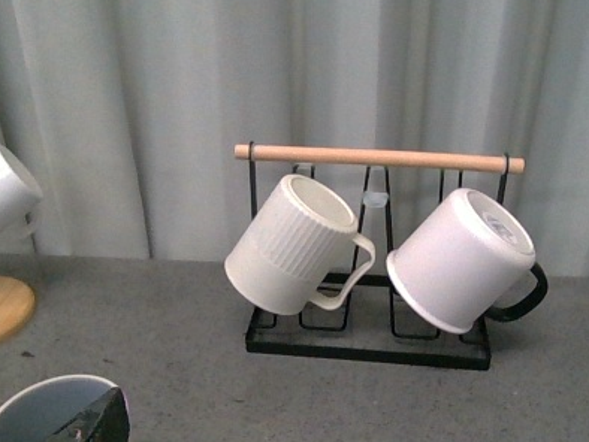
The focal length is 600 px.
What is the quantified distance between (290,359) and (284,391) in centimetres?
4.5

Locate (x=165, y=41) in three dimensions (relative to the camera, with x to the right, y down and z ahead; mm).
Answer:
(-128, -177, 608)

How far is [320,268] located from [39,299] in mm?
336

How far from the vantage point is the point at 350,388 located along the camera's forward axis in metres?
0.51

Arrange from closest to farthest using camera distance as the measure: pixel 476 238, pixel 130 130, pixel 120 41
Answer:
pixel 476 238 < pixel 120 41 < pixel 130 130

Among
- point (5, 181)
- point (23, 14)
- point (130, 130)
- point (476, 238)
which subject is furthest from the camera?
point (130, 130)

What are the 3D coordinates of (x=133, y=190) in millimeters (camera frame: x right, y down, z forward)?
(-182, -34, 685)

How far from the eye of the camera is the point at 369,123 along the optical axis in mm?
617

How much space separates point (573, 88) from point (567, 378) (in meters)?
0.29

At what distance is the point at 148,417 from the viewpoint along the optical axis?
481 mm

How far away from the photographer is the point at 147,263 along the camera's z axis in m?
0.71

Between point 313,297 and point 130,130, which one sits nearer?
point 313,297

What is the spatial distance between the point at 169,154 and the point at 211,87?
95 millimetres

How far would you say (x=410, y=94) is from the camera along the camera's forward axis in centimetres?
63.9

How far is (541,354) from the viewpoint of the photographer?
21.37 inches

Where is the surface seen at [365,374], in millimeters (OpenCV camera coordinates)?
(64, 137, 523)

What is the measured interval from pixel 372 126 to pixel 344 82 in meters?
0.05

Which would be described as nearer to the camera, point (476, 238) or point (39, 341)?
point (476, 238)

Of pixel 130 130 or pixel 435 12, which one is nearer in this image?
pixel 435 12

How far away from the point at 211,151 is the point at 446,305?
312 mm

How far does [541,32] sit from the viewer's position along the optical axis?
0.60m

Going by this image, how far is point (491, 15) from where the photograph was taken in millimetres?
570

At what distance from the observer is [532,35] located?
597 millimetres
